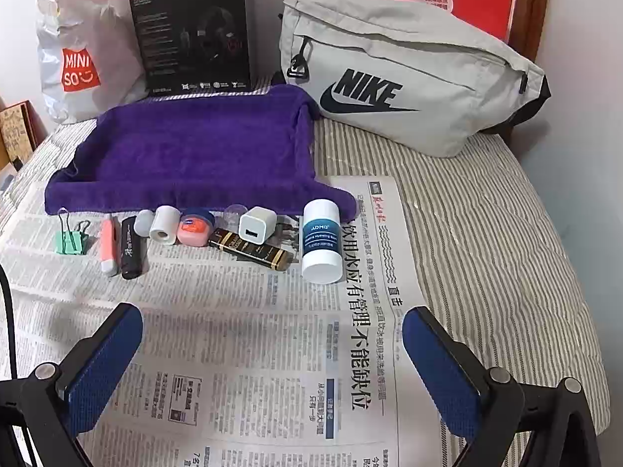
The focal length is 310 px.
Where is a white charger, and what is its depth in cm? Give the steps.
Position in the image: (257, 225)
Opposite edges: (251, 242), (263, 207)
Size in pixels = sqrt((263 - 251)**2 + (242 - 207)**2) = 37 px
True size ~ 3.6 cm
Depth = focal length * true size / size in pixels = 310 * 3.6 / 37 = 30.2 cm
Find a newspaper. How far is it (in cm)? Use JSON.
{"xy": [271, 398], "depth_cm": 20.4}
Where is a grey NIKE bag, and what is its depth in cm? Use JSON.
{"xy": [400, 70], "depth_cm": 34.6}
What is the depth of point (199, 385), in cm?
21.0
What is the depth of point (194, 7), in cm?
41.3
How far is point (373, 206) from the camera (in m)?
0.325
